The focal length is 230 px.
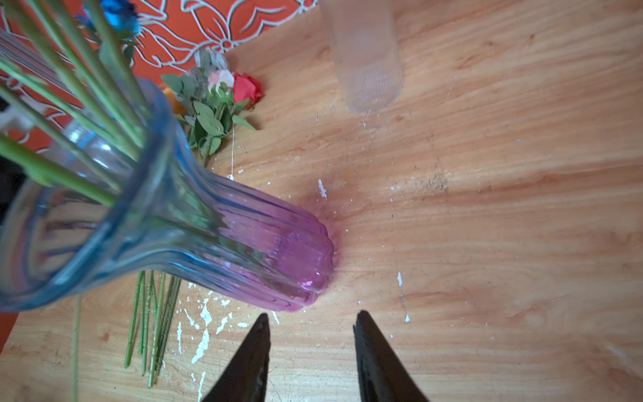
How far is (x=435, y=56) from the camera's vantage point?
0.312 m

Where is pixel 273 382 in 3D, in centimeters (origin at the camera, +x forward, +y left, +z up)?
(24.0, 4.3, -18.8)

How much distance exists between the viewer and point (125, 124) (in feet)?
0.270

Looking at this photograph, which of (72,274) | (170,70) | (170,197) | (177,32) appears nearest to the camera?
(72,274)

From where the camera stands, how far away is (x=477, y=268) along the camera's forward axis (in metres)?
0.207

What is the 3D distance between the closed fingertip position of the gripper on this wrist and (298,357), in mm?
184

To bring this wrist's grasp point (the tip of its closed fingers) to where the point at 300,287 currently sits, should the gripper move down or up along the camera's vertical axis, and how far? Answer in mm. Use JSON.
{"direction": "down", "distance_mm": 31}

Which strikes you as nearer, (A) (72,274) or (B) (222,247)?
(A) (72,274)

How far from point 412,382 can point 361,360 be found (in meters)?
0.029

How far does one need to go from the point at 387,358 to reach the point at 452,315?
17.8cm

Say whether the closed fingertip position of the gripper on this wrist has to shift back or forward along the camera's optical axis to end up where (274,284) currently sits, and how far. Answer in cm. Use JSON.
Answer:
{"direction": "forward", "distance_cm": 8.8}

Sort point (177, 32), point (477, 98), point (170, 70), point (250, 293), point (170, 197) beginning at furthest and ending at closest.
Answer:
point (170, 70) > point (177, 32) > point (477, 98) > point (250, 293) > point (170, 197)

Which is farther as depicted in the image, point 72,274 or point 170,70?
point 170,70

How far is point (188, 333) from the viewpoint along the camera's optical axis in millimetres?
305

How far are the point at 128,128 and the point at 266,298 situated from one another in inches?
6.11

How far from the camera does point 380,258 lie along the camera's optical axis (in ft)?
0.798

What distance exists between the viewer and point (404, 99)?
0.307m

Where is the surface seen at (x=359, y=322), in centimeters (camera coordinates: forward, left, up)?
(8.7, -1.8, -4.7)

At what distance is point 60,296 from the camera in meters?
0.075

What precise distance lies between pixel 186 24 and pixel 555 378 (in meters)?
0.801

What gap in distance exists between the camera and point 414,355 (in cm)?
20.2

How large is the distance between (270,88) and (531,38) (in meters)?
0.384

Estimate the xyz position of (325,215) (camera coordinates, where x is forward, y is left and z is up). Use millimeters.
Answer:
(290, -14, -26)

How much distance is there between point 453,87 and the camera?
284 millimetres

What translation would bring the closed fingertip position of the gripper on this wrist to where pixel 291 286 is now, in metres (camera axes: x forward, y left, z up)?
(0.105, 0.019, -0.027)

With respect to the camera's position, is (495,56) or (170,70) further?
(170,70)
